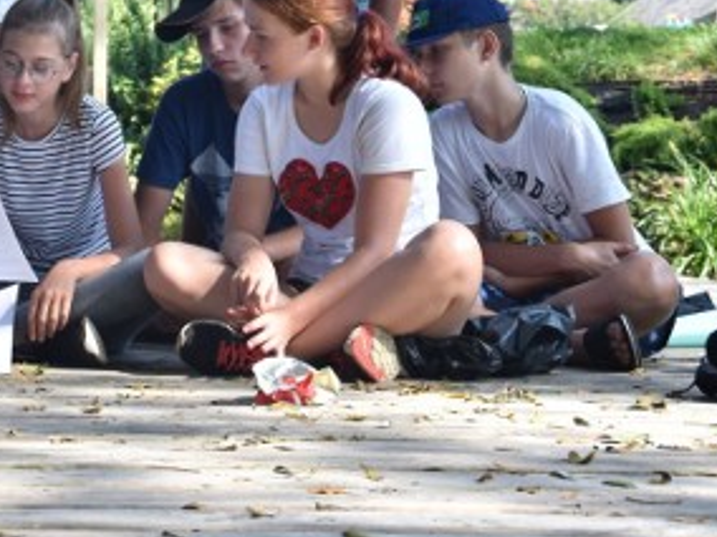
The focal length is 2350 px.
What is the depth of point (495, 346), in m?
5.125
